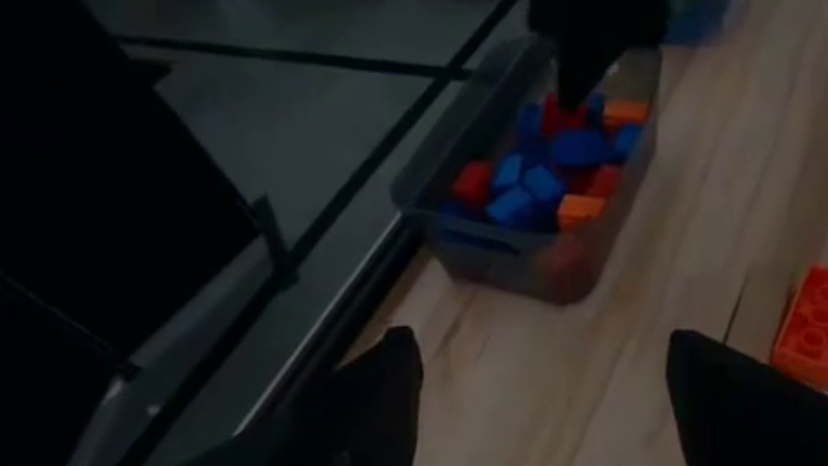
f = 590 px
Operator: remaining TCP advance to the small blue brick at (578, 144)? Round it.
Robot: 34 cm
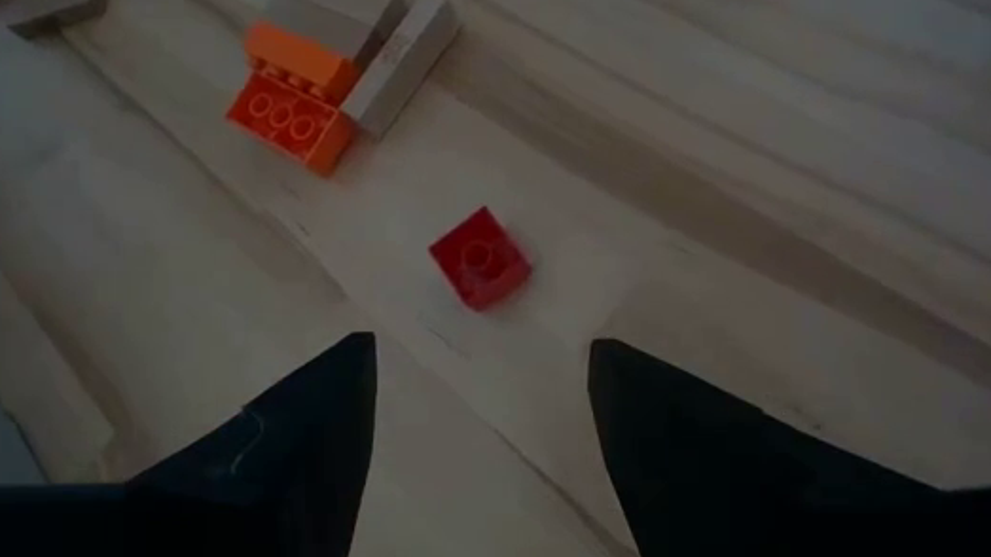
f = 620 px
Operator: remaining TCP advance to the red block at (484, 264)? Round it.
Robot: 15 cm
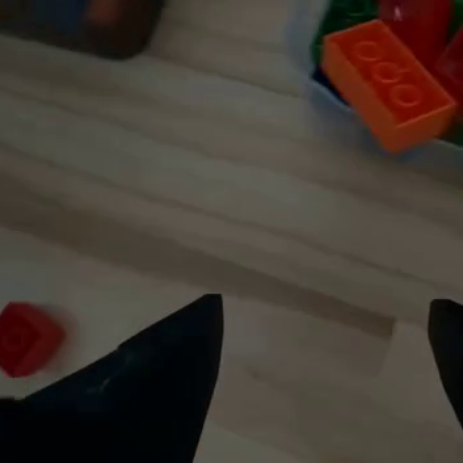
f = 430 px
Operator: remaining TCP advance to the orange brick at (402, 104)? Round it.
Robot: 10 cm
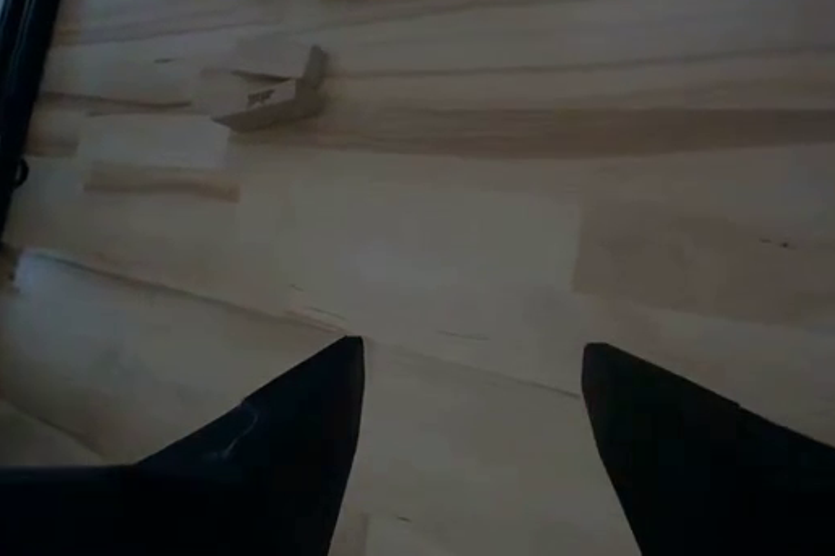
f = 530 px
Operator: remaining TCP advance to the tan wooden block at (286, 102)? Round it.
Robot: 26 cm
